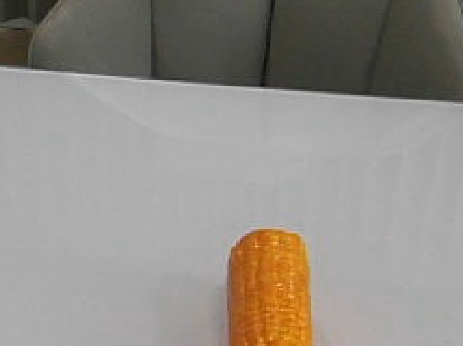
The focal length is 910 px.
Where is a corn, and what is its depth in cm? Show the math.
Pixel: (270, 315)
Edges: (227, 319), (313, 319)
Size in pixels = 313 - 227 = 86 px
Actual size ≈ 4.1 cm
Distance = focal length · actual size / size in pixels = 910 · 4.1 / 86 = 43.4 cm
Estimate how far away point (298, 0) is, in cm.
98.8
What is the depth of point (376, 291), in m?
0.535
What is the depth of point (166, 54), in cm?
100.3
